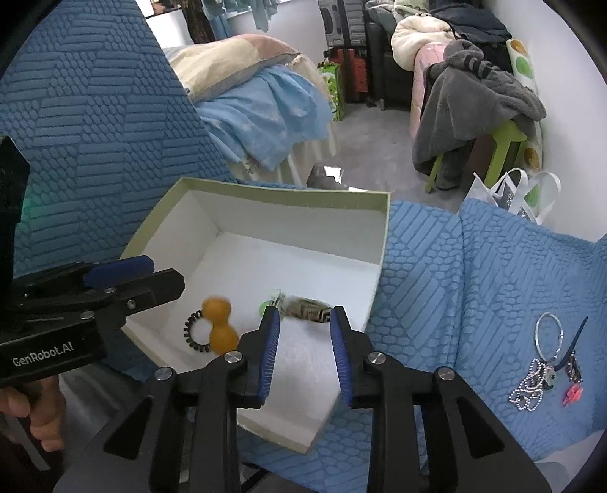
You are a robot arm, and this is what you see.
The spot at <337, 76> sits 100.7 centimetres from the camera.
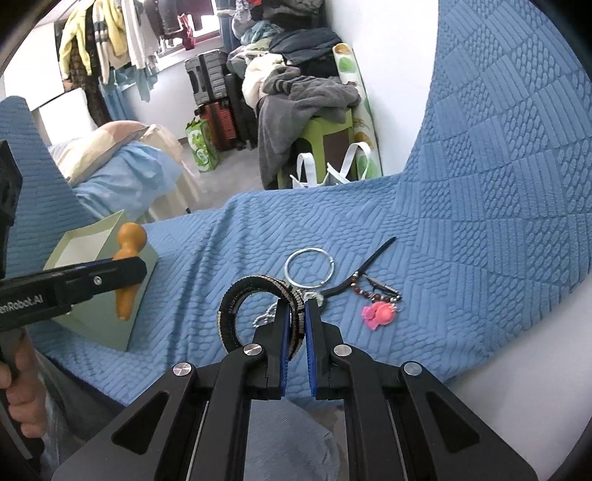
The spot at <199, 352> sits 22.7 centimetres from the camera.
